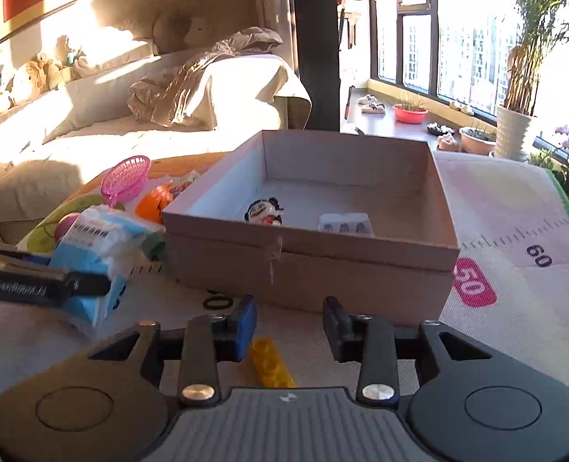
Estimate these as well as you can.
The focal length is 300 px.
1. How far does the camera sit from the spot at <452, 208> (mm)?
Looks like 303 mm.
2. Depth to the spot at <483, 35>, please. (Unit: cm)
Roughly 182.6 cm from the viewpoint.
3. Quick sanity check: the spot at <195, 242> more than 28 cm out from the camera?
nope
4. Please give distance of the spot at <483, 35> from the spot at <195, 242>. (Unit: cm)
My estimate is 296.2 cm.
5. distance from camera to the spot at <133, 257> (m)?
Somewhere near 0.240 m.
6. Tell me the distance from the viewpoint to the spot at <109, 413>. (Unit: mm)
I'd say 45 mm.
